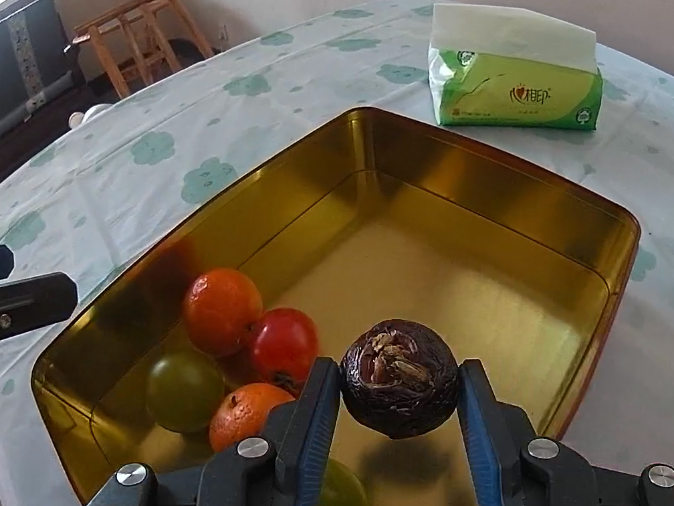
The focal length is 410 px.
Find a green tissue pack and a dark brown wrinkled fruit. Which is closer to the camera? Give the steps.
Green tissue pack: at (518, 88), depth ~ 27.5 cm
Dark brown wrinkled fruit: at (399, 387), depth ~ 10.6 cm
Compare the depths: 10.6 < 27.5
Closer: dark brown wrinkled fruit
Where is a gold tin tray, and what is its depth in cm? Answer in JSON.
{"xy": [528, 191], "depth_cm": 20.3}
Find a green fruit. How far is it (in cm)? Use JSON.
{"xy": [185, 390], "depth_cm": 14.1}
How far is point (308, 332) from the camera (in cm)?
16.5
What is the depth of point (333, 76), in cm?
38.0
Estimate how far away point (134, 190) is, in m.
0.28
